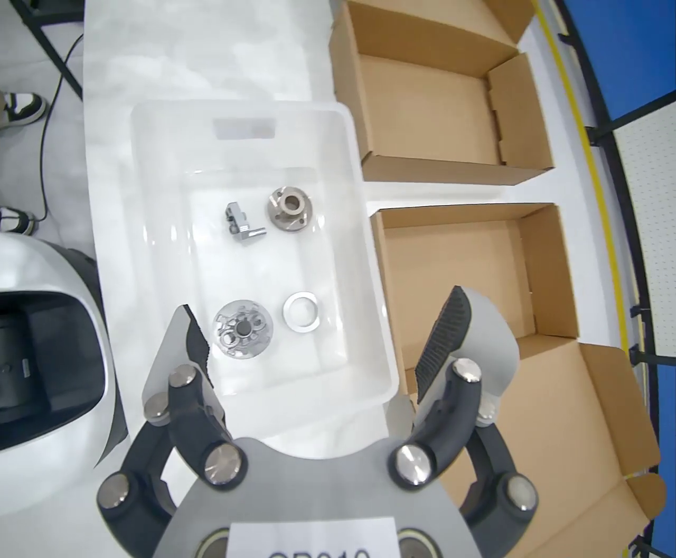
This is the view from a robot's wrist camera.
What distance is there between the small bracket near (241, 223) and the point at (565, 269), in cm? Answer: Around 46.4 centimeters.
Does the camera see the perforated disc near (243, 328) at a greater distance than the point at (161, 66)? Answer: No.
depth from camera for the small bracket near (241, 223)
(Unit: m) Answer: Around 0.287 meters.
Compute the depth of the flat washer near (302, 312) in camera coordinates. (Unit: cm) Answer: Around 31.8 centimeters.
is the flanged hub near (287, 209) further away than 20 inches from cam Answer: No.
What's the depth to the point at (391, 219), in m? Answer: Around 0.323 meters.
